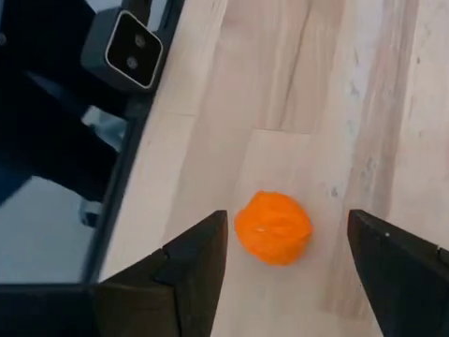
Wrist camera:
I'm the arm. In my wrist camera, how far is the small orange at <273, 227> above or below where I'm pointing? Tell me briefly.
Estimate: 2.9 cm down.
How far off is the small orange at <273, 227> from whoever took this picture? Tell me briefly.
Around 16.0 cm.
